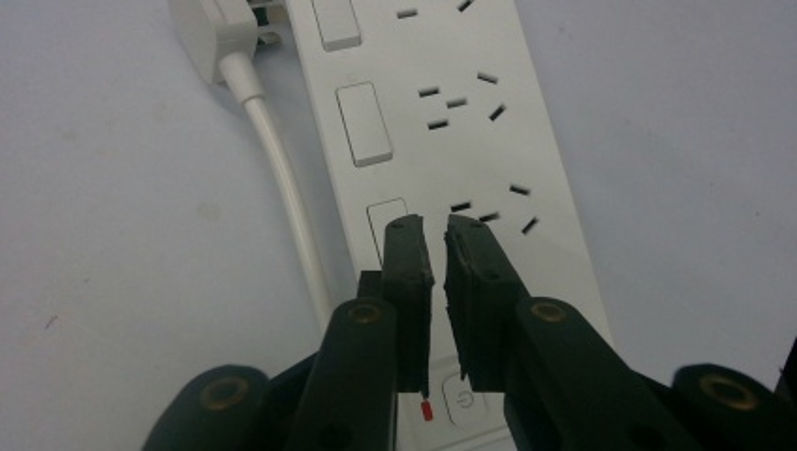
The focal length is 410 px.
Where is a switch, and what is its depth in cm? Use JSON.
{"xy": [367, 132], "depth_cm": 14.5}
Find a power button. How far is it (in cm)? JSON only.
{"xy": [467, 404], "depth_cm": 14.0}
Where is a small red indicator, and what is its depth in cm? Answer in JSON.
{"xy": [427, 416], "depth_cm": 13.9}
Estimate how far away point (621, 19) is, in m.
0.19
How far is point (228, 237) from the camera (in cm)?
16.2
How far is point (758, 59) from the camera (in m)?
0.20
